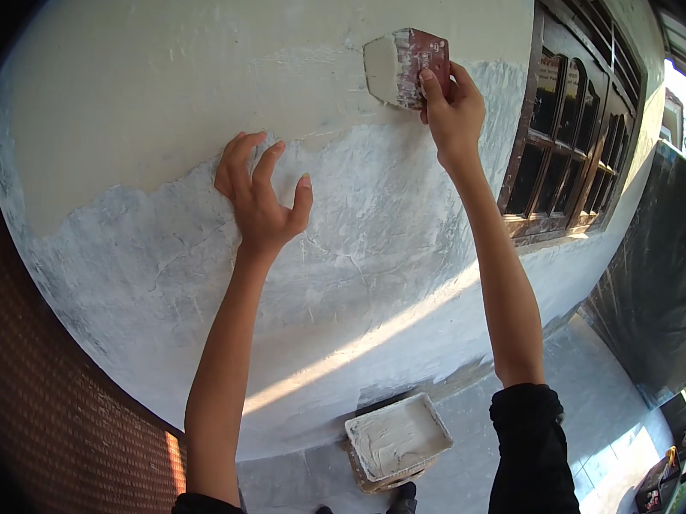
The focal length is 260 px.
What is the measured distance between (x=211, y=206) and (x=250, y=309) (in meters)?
0.135

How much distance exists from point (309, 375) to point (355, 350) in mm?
143

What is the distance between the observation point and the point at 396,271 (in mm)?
472

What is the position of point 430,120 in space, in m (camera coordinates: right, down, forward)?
(0.088, -0.142, 0.235)

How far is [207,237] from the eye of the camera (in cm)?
31.3

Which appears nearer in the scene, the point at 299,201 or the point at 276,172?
the point at 299,201

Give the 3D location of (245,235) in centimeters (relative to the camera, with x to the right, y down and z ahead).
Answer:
(-11.6, -2.6, 29.9)

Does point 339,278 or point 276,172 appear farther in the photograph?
point 339,278

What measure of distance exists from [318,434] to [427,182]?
3.986ft

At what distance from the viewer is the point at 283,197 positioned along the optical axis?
318 mm

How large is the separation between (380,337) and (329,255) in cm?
29.5

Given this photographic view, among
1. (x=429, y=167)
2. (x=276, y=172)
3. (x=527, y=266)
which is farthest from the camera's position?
(x=527, y=266)

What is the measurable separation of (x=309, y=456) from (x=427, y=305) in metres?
1.163

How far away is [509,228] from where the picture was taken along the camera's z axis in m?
0.564

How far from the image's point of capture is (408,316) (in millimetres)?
583

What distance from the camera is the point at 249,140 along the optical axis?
0.741 feet

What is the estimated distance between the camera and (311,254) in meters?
0.389

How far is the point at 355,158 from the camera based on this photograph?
0.317 metres

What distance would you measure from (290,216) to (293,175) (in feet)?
0.204

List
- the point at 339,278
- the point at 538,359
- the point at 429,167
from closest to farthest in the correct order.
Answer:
the point at 538,359 < the point at 429,167 < the point at 339,278

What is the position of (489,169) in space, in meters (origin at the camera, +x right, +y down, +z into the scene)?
(0.258, -0.158, 0.397)

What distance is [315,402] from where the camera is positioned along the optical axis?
0.754 m

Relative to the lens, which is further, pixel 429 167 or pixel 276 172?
pixel 429 167
